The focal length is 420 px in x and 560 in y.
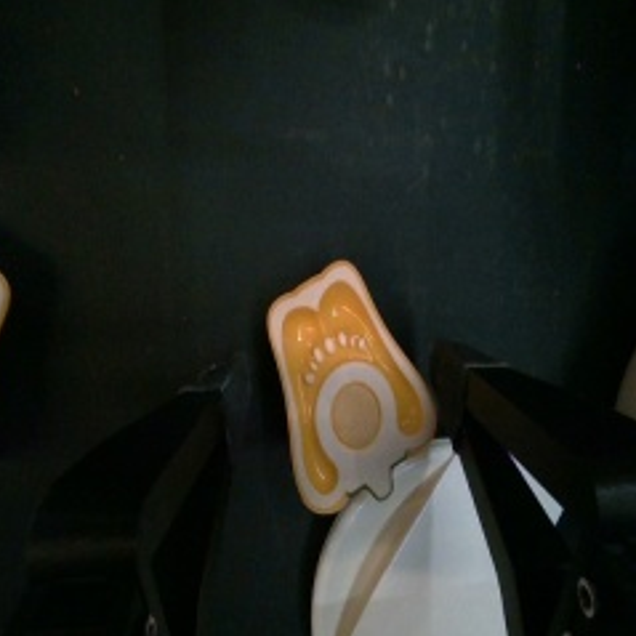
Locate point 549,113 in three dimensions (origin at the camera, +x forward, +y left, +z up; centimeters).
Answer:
(15.6, -8.8, 5.8)

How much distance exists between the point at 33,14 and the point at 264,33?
2.67 inches

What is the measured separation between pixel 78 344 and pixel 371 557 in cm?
11.4

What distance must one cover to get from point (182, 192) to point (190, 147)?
0.036ft

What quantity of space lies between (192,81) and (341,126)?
0.162 feet

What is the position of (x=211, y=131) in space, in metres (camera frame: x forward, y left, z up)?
(0.134, 0.034, 0.045)

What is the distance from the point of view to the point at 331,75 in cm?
14.0

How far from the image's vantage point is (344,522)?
150 mm

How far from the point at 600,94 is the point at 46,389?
21.4cm

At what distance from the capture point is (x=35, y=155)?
12.6cm

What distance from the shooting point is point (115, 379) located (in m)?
0.135

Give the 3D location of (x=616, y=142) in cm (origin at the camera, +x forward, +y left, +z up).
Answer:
(16.3, -11.8, 5.2)

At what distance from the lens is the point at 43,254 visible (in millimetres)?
128

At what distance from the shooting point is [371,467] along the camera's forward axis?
0.436ft

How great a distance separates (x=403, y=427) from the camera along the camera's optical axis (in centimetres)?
13.4

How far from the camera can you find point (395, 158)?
0.146 m

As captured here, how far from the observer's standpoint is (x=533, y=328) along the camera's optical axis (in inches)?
6.41
